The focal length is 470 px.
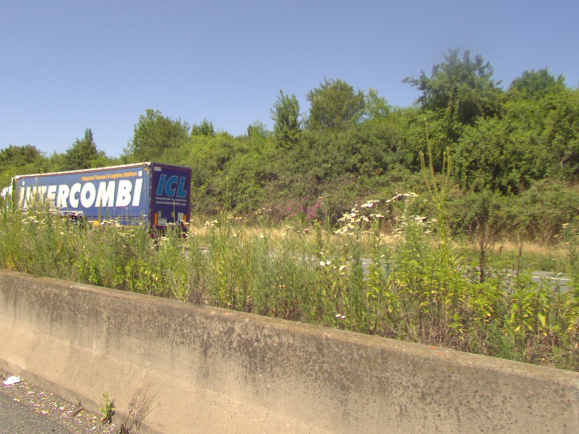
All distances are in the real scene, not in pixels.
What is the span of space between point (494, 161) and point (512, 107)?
347cm

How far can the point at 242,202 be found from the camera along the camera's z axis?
31.2 meters

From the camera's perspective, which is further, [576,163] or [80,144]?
[80,144]

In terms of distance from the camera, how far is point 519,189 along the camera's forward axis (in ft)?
79.7

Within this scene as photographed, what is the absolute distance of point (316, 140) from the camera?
3257 centimetres

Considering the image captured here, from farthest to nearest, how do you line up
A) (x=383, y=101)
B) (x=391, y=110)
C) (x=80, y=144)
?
(x=80, y=144)
(x=383, y=101)
(x=391, y=110)

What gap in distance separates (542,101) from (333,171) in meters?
13.7

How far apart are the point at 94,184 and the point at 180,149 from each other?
17.9 m

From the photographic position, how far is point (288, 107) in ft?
118

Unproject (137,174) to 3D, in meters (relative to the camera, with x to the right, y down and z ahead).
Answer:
(-7.14, -1.90, 21.48)

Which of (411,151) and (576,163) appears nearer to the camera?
(576,163)

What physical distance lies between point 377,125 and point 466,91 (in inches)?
230

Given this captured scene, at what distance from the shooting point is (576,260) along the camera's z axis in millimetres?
3543

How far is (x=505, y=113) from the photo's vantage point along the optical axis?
27218mm

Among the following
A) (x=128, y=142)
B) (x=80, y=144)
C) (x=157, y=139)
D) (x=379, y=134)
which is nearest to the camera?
(x=379, y=134)

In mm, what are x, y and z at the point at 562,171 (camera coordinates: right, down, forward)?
(12526, -2108, 23810)

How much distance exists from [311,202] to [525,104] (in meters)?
12.1

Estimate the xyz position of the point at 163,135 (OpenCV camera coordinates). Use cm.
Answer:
(-1192, -753, 4351)

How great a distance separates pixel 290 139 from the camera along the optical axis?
115 ft

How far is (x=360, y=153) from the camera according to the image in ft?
96.8

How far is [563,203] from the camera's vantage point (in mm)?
21634

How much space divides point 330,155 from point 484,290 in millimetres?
19856

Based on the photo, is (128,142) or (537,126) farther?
(128,142)
